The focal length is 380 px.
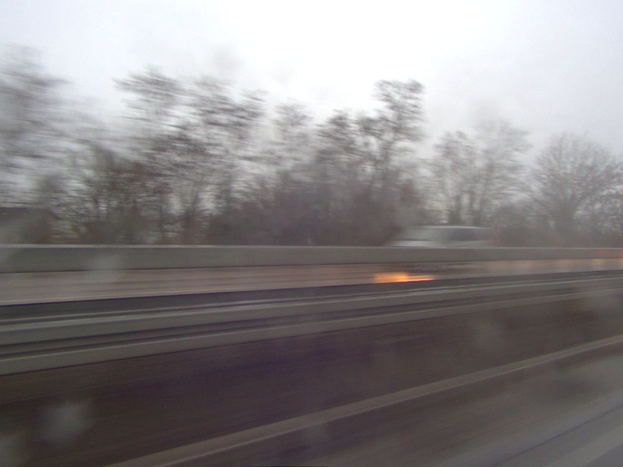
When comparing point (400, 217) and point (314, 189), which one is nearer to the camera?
point (314, 189)

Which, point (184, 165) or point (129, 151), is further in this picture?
point (184, 165)

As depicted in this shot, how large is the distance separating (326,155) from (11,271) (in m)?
20.3

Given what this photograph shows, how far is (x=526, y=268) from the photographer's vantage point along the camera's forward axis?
736cm

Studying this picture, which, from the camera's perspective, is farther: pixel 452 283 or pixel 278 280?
pixel 452 283

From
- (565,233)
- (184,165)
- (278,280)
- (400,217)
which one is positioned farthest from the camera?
(565,233)

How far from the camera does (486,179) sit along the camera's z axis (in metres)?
32.3

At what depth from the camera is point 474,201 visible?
33426 mm

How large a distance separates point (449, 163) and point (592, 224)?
94.8ft

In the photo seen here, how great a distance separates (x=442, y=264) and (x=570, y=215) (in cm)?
4530

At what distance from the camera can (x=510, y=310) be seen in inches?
284

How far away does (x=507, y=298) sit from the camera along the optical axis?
18.3ft

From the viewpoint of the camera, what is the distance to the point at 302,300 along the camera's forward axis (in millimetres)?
3954

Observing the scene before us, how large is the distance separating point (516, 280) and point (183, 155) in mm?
20103

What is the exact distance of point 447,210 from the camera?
31.3m

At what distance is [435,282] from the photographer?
5.42 m

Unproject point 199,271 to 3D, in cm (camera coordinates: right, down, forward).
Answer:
(-101, 32, 338)

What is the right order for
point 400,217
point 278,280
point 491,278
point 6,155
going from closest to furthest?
point 278,280, point 491,278, point 6,155, point 400,217

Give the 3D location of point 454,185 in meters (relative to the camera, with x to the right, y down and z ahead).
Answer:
(11.20, -3.67, 30.96)

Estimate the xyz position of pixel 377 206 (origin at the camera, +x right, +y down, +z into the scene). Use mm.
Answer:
(4481, -1790, 26688)

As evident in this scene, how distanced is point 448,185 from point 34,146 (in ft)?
89.4

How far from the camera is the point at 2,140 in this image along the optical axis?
1469 centimetres

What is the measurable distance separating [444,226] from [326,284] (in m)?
28.4
